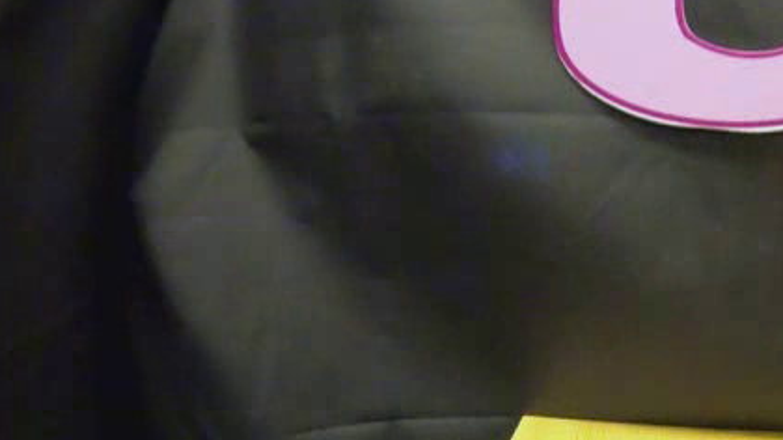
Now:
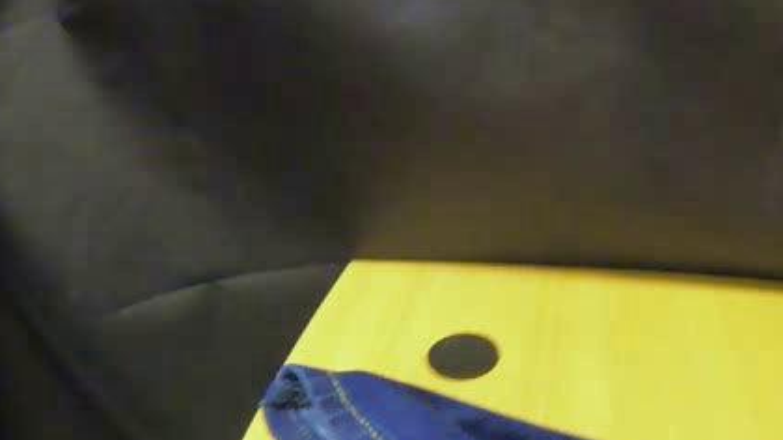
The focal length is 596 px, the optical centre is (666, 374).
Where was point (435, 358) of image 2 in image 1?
out of view
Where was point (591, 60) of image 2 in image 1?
[750, 246]
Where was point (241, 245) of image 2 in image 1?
[423, 390]
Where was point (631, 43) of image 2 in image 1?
[782, 232]
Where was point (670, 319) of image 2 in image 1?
out of view
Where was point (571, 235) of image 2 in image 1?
[727, 398]
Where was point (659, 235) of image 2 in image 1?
out of view
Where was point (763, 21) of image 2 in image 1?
out of view
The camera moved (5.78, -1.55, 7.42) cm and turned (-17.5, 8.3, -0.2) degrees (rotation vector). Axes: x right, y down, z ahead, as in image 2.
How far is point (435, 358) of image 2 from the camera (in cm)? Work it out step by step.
Same point in image 1: out of view, so can't triangulate
Depth ~ 43.3 cm
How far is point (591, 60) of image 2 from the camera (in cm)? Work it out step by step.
Same point in image 1: (750, 246)
Lens distortion: too large to triangulate
Depth ~ 37.4 cm
